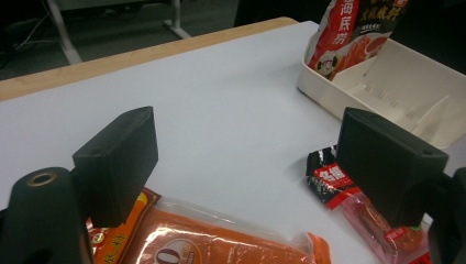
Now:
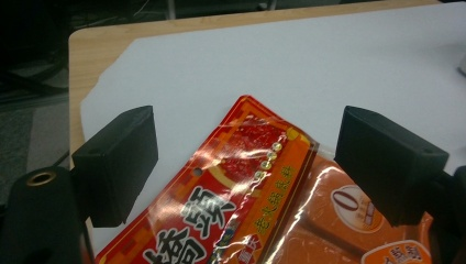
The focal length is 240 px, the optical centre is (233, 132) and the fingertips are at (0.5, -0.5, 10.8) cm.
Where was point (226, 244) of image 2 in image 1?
out of view
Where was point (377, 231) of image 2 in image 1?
out of view
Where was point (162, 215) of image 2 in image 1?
out of view
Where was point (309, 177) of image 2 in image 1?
[137, 242]
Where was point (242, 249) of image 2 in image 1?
out of view
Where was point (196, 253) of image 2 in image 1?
out of view
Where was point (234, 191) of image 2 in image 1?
out of view
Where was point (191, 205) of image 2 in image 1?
out of view
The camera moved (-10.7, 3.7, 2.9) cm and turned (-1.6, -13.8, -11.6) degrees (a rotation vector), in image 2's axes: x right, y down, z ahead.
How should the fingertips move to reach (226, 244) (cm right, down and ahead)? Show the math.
In image 1: out of view, so can't triangulate
Estimated depth ≈ 15.6 cm
Right of the camera = (x − centre x) × depth ÷ focal length = (226 − 233) × 15.6 ÷ 240 = -0.5 cm
Down from the camera = (y − centre y) × depth ÷ focal length = (244 − 132) × 15.6 ÷ 240 = 7.3 cm
From the fingertips = (right, down, depth) − fingertips = (-0.5, 7.3, 15.6) − (0.5, -0.5, 10.8) = (-1.0, 7.8, 4.8) cm
Is that point where the fingertips would close? no
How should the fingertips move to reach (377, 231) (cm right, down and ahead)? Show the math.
In image 1: out of view, so can't triangulate
Estimated depth ≈ 16.3 cm
Right of the camera = (x − centre x) × depth ÷ focal length = (377 − 233) × 16.3 ÷ 240 = 9.8 cm
Down from the camera = (y − centre y) × depth ÷ focal length = (231 − 132) × 16.3 ÷ 240 = 6.7 cm
From the fingertips = (right, down, depth) − fingertips = (9.8, 6.7, 16.3) − (0.5, -0.5, 10.8) = (9.3, 7.2, 5.5) cm
Is that point where the fingertips would close? no
